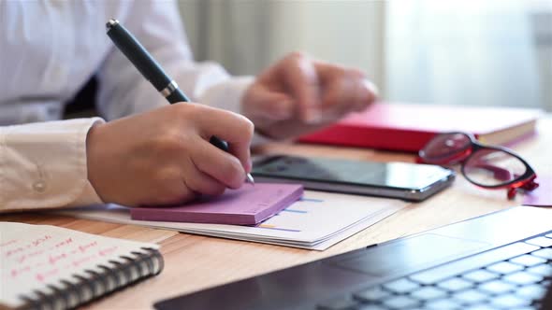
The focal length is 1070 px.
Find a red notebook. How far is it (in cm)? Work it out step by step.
Position in the image: (425, 125)
Edges: (299, 138), (537, 118)
Span in the image = sqrt((537 - 299)^2 + (138 - 118)^2) = 239 px
True span: about 20.0 cm
Depth = focal length * true span / span in the image = 1070 * 20.0 / 239 = 89.5 cm
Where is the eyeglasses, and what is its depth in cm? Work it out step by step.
Position in the image: (481, 162)
Edges: (428, 143), (538, 184)
Span in the image = sqrt((538 - 428)^2 + (184 - 143)^2) = 117 px
True span: about 8.4 cm
Depth = focal length * true span / span in the image = 1070 * 8.4 / 117 = 76.8 cm
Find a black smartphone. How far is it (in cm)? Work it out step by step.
Position in the image: (355, 176)
Edges: (254, 168), (450, 183)
Span in the image = sqrt((450 - 254)^2 + (183 - 168)^2) = 197 px
True span: about 13.5 cm
Depth = focal length * true span / span in the image = 1070 * 13.5 / 197 = 73.3 cm
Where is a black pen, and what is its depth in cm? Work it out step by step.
Position in the image: (152, 71)
Edges: (108, 22), (254, 183)
Span in the image = sqrt((254 - 108)^2 + (183 - 22)^2) = 217 px
True span: about 14.2 cm
Depth = focal length * true span / span in the image = 1070 * 14.2 / 217 = 70.0 cm
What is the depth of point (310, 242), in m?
0.603
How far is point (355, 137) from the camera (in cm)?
89.9
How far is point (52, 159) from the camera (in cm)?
68.0
